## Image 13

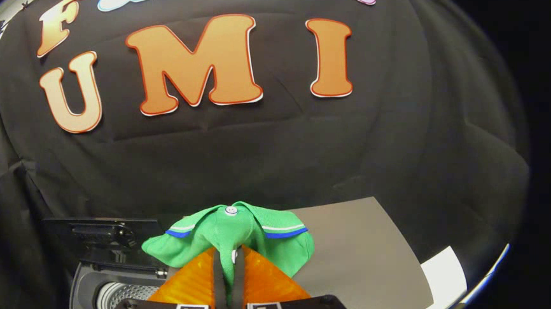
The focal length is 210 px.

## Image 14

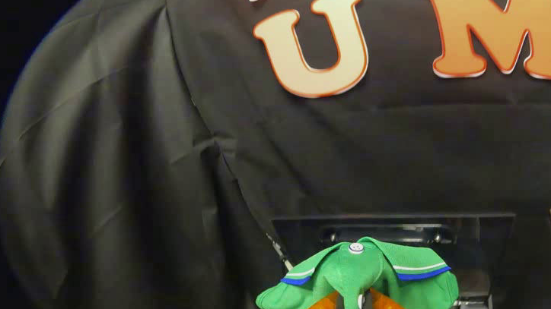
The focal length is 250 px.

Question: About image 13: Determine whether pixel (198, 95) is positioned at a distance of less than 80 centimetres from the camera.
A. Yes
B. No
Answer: A. Yes

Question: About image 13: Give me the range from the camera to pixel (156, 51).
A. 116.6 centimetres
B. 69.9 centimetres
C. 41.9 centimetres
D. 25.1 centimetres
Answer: C. 41.9 centimetres

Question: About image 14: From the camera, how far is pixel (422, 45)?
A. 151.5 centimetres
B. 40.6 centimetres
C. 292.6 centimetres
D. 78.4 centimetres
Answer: B. 40.6 centimetres

